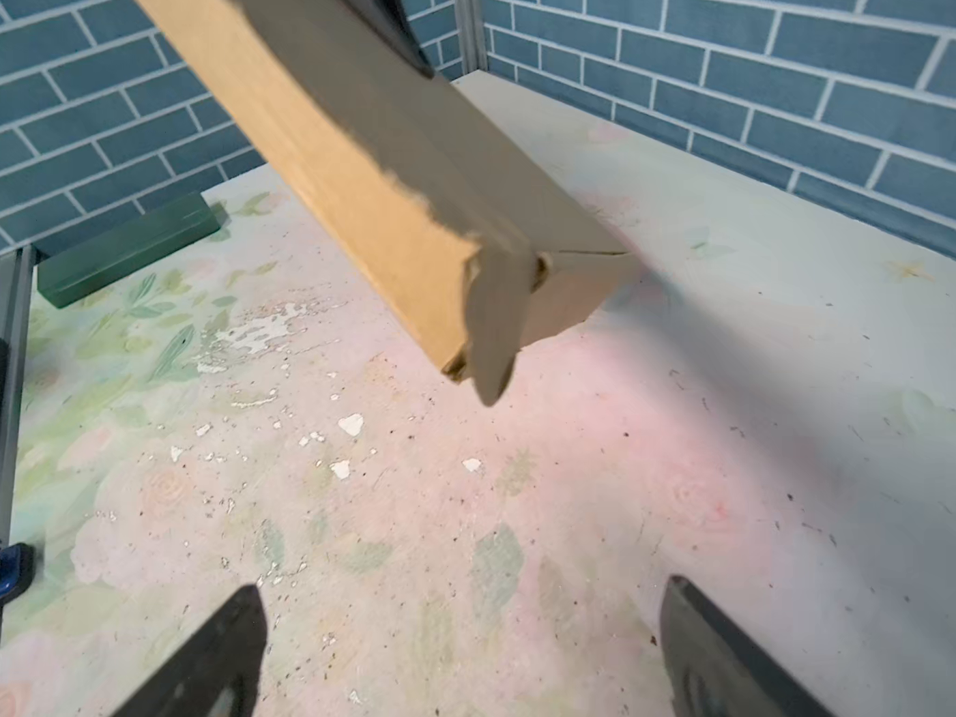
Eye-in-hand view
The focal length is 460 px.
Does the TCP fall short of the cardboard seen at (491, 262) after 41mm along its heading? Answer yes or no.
no
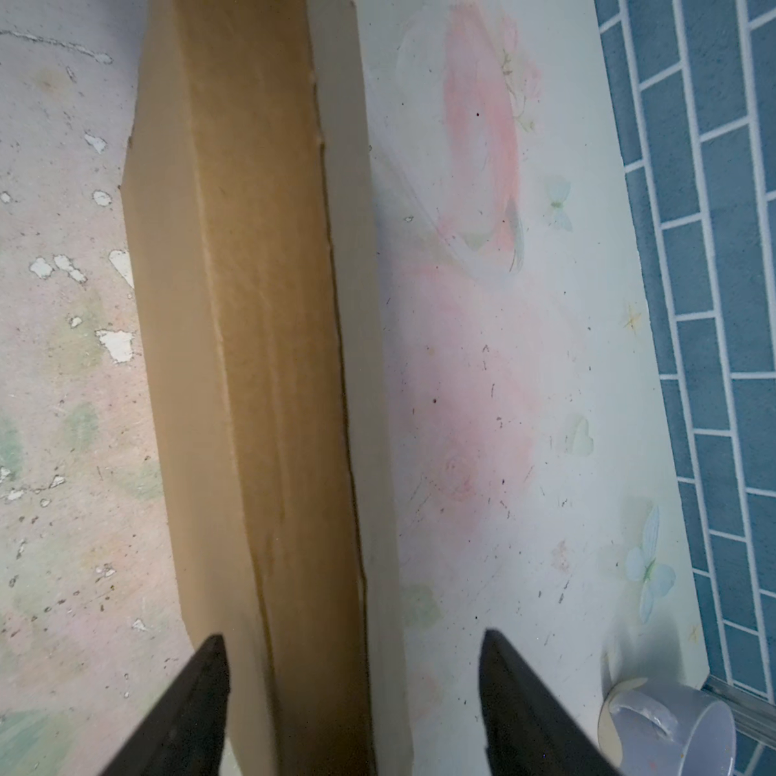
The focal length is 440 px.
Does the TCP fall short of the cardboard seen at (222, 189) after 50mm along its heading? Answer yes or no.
no
